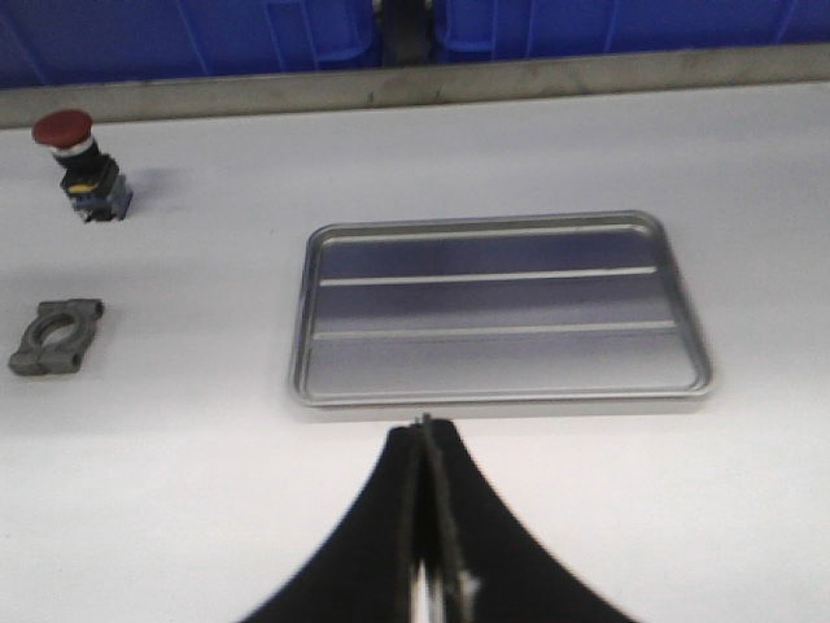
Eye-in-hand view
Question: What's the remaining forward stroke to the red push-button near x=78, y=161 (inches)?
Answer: ~13.2 inches

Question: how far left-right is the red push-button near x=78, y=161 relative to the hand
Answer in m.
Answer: Left by 0.223 meters

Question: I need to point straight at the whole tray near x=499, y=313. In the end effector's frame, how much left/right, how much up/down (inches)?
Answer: Right by 2.0 inches; down by 2.8 inches

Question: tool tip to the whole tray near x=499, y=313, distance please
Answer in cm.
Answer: ~26.8 centimeters

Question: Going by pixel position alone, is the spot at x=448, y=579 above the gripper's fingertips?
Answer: No

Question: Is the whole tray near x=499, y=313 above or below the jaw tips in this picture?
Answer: Above

